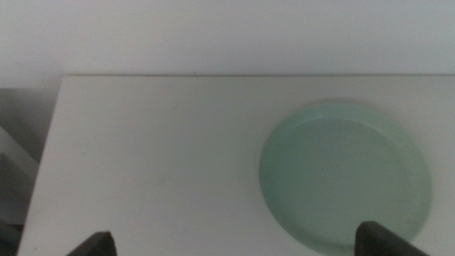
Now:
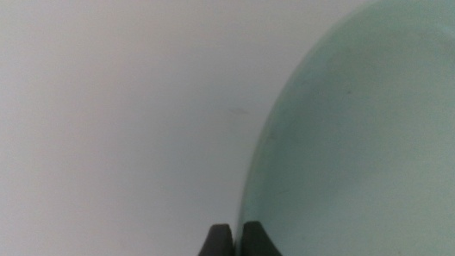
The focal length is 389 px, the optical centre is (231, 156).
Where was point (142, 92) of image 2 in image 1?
[251, 150]
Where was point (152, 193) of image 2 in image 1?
[254, 199]
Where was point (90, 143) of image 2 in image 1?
[224, 173]
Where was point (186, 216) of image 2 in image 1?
[273, 212]
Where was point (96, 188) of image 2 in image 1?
[226, 195]
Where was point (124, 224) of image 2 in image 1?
[239, 214]
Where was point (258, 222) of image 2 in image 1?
on the gripper
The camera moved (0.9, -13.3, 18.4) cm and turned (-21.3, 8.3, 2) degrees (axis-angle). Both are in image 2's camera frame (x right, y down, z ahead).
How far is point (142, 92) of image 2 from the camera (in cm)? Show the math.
Match in image 1: (251, 150)
Lens distortion: small
With the camera's turn undone = (251, 150) rotated by (21.3, -8.3, -2) degrees = (190, -3)
Parallax in y = -3 - 92 = -95 px
Pixels from centre = -3 - 156 = -159 px
Depth = (focal length · move down - pixels from centre · move ahead) / parallax = (389 · (-13.3) - (-159) · 18.4) / (-95) = (-5173.7 - (-2925.6)) / (-95) = -2248.1 / (-95) = 23.7 cm
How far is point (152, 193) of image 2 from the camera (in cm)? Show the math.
Match in image 1: (254, 199)
Lens distortion: small
With the camera's turn undone = (254, 199) rotated by (21.3, -8.3, -2) degrees = (196, 52)
Parallax in y = 52 - 193 = -141 px
Pixels from centre = 52 - 156 = -104 px
Depth = (focal length · move down - pixels from centre · move ahead) / parallax = (389 · (-13.3) - (-104) · 18.4) / (-141) = (-5173.7 - (-1913.6)) / (-141) = -3260.1 / (-141) = 23.1 cm
